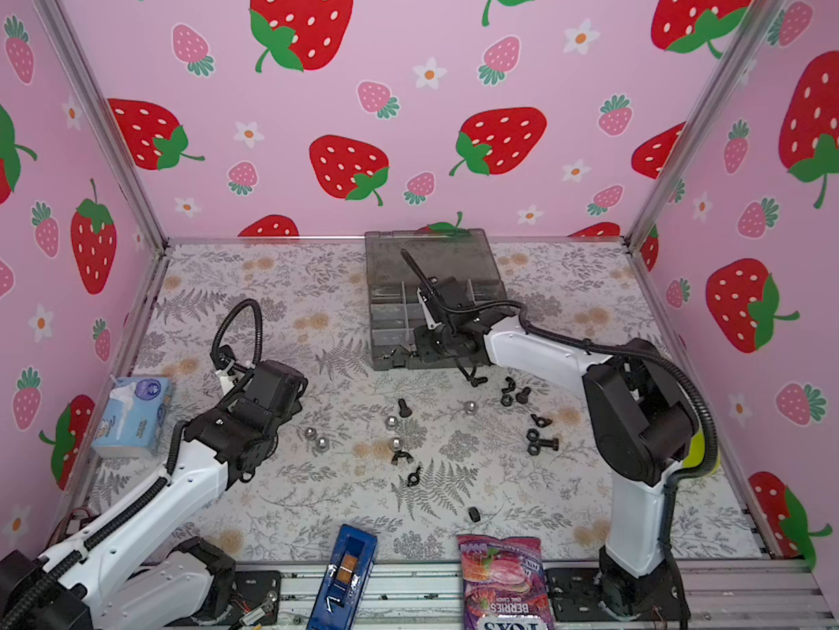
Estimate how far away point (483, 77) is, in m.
0.960
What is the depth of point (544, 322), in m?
1.087
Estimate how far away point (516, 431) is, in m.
0.926
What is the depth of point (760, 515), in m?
0.876
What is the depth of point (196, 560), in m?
0.649
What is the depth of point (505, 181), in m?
1.144
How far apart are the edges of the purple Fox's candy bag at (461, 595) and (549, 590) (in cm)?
12.9
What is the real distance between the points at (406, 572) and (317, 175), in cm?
80.3
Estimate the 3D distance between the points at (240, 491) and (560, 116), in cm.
94.6
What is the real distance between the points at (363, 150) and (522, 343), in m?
0.615
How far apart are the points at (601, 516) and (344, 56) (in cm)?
92.4
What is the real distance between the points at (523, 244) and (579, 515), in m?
0.634
